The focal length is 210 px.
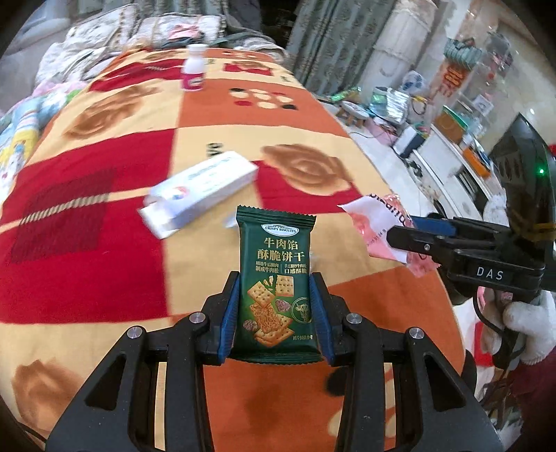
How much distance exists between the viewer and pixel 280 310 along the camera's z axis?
0.102m

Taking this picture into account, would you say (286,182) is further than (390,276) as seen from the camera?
Yes

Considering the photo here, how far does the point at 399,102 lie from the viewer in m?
1.518

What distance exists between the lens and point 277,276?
0.362ft

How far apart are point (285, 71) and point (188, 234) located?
67.6 cm

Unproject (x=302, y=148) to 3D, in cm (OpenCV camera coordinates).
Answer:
(4.2, -12.1, 31.3)

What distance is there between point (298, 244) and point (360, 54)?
2541 mm

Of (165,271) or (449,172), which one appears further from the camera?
(449,172)

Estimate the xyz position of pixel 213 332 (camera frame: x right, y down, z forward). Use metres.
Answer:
(-0.023, 0.039, 0.071)

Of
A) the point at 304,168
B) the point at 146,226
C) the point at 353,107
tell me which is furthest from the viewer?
the point at 353,107

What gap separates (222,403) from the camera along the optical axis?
114 millimetres

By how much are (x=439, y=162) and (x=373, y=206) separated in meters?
1.749

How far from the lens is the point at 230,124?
0.305 m

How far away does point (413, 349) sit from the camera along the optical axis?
0.055 m

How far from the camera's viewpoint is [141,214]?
0.598 ft

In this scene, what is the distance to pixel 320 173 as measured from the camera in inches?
11.35

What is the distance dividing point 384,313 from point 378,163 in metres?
1.502
